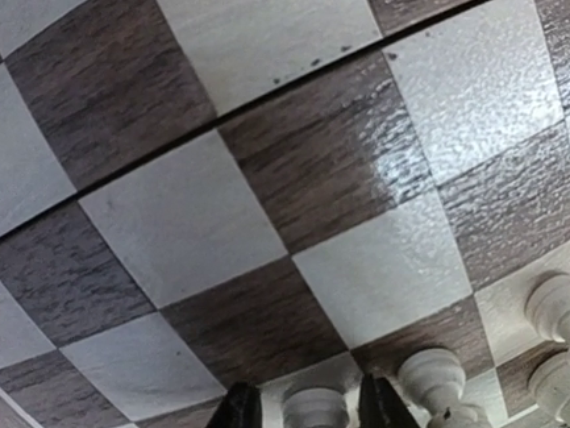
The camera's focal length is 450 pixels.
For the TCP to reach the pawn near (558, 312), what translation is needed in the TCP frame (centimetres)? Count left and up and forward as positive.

(-5.6, +2.0, +0.3)

